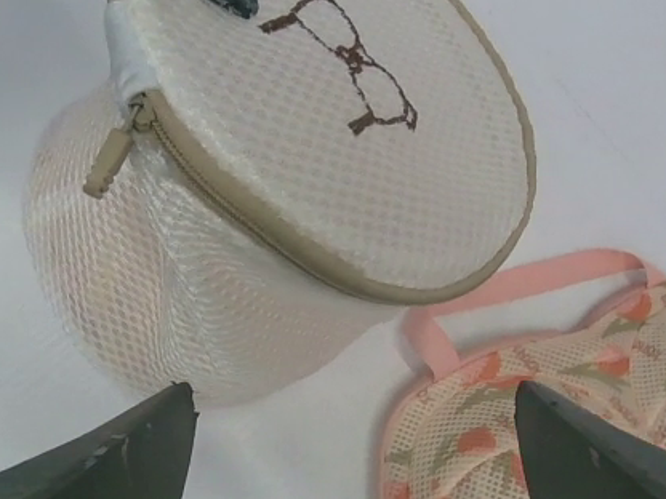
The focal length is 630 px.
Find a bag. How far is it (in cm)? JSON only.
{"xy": [312, 168], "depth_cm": 15.8}
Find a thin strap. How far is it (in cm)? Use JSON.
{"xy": [578, 267], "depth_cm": 42.0}
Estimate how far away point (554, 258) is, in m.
0.418
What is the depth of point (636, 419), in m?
0.368
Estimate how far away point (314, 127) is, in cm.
16.4
